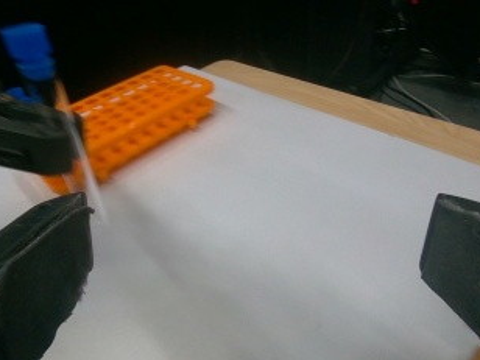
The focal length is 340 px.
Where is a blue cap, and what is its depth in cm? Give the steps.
Position in the image: (25, 36)
Opposite edges: (14, 57), (50, 44)
Span in pixels = sqrt((50 - 14)**2 + (57 - 44)**2) = 38 px
Actual span ~ 1.6 cm
Depth = focal length * actual span / span in pixels = 340 * 1.6 / 38 = 14.3 cm
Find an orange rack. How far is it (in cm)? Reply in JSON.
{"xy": [139, 112], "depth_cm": 41.5}
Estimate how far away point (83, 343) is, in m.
0.250
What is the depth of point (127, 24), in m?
1.032
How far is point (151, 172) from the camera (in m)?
0.397
